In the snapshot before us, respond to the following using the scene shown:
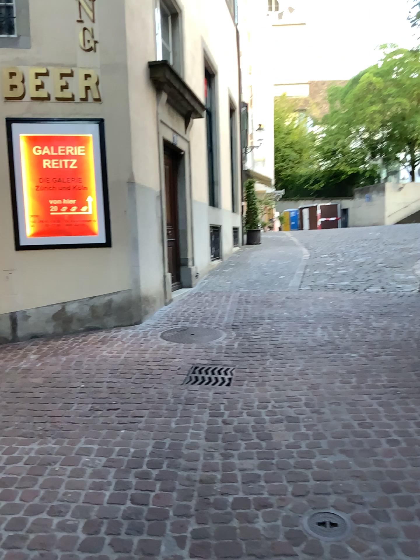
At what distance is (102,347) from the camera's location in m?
4.80

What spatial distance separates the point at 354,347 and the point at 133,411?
2.20m

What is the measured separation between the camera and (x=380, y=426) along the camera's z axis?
9.12ft

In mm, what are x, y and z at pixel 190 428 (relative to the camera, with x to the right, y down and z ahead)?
(-116, 960, 2891)

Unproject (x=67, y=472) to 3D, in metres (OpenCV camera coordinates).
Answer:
(-0.72, 1.01, 2.37)

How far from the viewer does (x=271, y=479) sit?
90.7 inches

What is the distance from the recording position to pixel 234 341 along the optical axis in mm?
4844

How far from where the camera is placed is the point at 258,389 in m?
3.52

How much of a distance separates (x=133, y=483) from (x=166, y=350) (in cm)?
240

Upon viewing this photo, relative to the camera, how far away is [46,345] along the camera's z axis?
16.3ft

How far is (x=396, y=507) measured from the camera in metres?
2.04

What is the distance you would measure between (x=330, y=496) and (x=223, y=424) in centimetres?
93

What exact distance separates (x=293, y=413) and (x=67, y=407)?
154cm

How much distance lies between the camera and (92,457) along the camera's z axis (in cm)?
254

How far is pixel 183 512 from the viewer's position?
2082 mm

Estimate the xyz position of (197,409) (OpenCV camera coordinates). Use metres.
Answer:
(-0.08, 0.92, 3.19)

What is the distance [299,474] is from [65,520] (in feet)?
3.67
